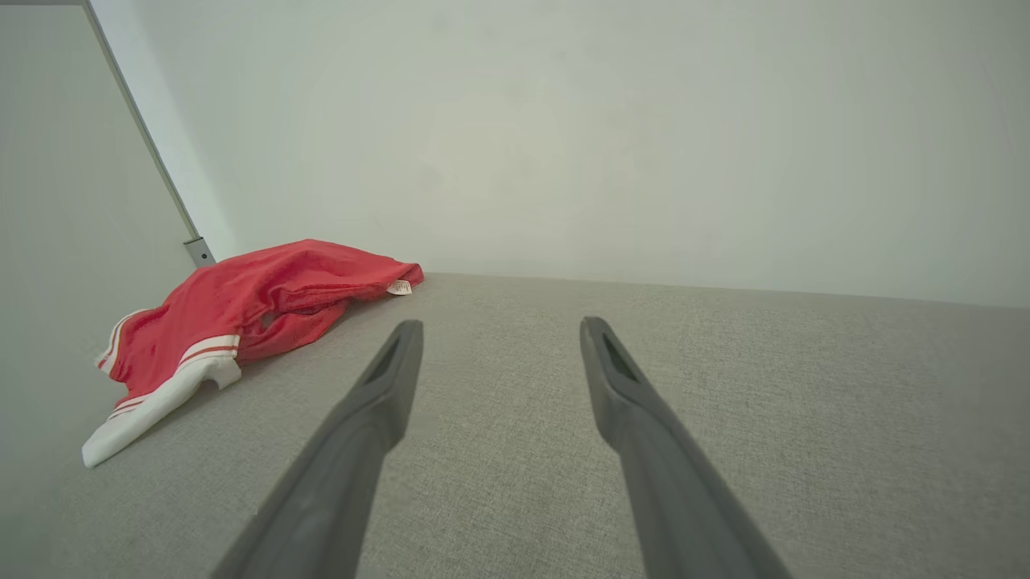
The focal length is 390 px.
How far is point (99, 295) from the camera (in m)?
0.814
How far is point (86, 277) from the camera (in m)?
0.794
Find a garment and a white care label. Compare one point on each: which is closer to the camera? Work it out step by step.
Garment: pixel (255, 304), depth ≈ 35.8 cm
White care label: pixel (398, 288), depth ≈ 47.3 cm
Depths: 35.8 < 47.3
Closer: garment
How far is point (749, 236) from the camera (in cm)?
49.4
